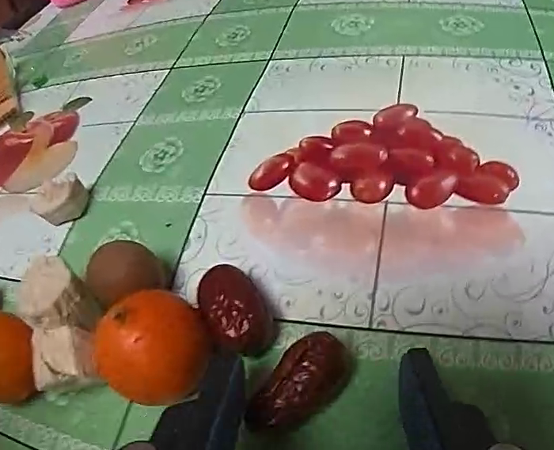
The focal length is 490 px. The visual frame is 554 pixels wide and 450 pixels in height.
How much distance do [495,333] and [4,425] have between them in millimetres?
161

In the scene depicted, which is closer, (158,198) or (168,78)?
(158,198)

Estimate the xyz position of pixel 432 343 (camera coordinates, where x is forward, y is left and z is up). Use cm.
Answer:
(12.7, -4.3, -3.3)

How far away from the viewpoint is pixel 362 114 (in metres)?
0.19

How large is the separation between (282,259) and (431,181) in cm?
5.8

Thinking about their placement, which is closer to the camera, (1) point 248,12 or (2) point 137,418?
(2) point 137,418

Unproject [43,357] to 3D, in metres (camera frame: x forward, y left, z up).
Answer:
(0.128, 0.069, -0.038)

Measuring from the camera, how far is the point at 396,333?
0.432 ft

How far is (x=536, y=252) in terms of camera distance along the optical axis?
13.5 cm

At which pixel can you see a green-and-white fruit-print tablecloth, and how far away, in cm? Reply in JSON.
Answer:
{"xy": [483, 52], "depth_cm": 20.6}

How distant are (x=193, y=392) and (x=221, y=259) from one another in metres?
0.05

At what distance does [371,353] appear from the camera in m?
0.13

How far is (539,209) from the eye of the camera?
0.14 m

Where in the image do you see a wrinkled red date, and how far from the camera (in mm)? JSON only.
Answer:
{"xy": [299, 380], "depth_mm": 116}

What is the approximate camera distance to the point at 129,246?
147 millimetres

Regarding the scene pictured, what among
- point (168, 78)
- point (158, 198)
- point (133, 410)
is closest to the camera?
point (133, 410)

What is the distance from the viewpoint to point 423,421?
0.294ft

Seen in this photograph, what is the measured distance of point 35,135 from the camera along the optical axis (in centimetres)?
25.2

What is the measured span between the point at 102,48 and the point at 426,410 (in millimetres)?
305
